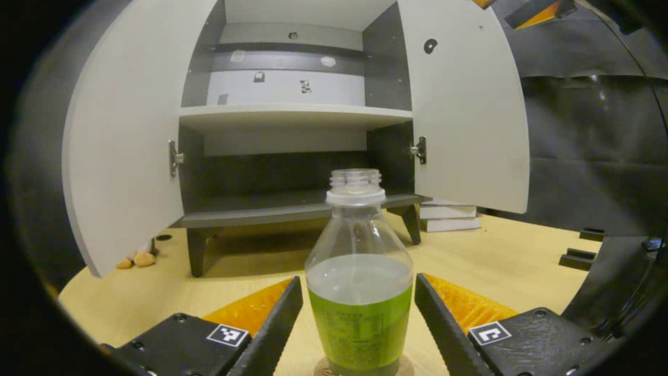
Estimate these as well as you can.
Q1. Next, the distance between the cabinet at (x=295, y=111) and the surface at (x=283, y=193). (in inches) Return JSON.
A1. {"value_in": 10.6}

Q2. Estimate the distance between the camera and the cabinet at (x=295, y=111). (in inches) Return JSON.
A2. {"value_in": 14.0}

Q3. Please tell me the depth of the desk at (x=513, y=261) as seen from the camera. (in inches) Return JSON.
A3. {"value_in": 13.1}

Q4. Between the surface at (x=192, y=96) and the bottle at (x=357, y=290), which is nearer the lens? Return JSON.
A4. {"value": "bottle at (x=357, y=290)"}

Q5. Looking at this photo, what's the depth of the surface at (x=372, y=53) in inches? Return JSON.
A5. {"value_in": 23.1}

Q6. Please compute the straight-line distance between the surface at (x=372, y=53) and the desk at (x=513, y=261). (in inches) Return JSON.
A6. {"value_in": 29.0}

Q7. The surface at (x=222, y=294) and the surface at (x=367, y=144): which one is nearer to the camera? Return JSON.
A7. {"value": "surface at (x=222, y=294)"}

